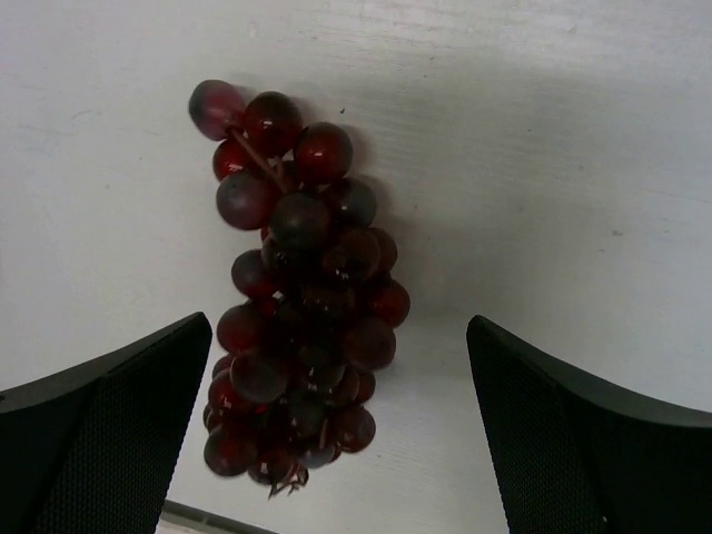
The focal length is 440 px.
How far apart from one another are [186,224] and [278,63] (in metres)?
0.088

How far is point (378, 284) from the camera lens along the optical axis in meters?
0.159

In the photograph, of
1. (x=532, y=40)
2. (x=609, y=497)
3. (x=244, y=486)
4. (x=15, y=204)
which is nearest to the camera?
(x=609, y=497)

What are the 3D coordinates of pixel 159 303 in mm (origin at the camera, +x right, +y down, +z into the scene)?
(-107, 16, 236)

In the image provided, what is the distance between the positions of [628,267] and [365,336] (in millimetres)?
105

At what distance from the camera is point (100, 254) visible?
226mm

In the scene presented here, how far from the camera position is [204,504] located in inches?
13.65

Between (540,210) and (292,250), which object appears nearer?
(292,250)

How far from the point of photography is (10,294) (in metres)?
0.262

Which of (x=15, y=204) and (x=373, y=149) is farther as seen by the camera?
(x=15, y=204)

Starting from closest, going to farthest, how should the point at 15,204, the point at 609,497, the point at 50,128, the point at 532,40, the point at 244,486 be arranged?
the point at 609,497
the point at 532,40
the point at 50,128
the point at 15,204
the point at 244,486

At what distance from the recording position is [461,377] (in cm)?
21.4

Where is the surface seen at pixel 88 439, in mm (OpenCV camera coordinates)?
(-52, 32, 83)

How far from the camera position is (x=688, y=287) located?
164 mm

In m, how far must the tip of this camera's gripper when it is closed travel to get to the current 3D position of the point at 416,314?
0.061

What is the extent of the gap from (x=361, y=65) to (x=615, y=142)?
9.0cm

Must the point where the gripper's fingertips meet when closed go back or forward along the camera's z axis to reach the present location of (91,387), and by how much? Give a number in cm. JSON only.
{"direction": "back", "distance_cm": 6.5}

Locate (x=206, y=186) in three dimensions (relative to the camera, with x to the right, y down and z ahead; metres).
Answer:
(-0.065, -0.038, 0.190)

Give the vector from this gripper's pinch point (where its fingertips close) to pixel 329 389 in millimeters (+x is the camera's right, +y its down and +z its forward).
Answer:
(-3, 26, 10)

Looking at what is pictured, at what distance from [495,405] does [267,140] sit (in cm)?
10.6

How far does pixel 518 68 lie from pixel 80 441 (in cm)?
15.4

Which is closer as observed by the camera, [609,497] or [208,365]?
[609,497]

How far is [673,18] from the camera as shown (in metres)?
0.124

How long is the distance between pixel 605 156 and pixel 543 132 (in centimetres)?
2.3

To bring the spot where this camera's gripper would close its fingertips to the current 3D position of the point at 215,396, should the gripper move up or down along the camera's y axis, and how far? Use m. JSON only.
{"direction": "down", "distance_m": 0.030}

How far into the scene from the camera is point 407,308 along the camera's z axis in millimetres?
164

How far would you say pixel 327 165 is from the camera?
14.0 cm
